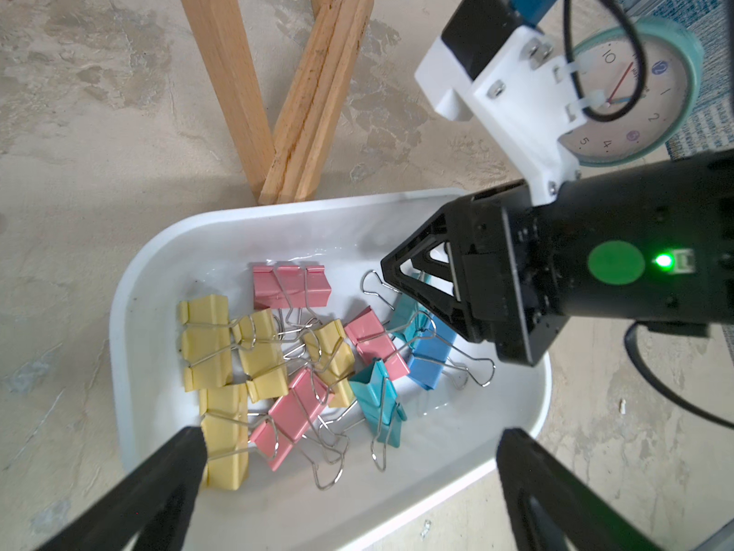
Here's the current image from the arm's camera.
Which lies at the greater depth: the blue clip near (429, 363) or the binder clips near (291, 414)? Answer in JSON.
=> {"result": "blue clip"}
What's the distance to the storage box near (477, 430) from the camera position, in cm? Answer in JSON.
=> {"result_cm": 21.8}
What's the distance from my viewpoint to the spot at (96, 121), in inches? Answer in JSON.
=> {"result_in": 7.4}
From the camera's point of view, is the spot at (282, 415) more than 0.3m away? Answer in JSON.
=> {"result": false}
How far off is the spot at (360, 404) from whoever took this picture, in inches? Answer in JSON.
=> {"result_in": 8.4}
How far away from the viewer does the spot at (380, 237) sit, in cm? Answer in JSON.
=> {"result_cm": 24.4}
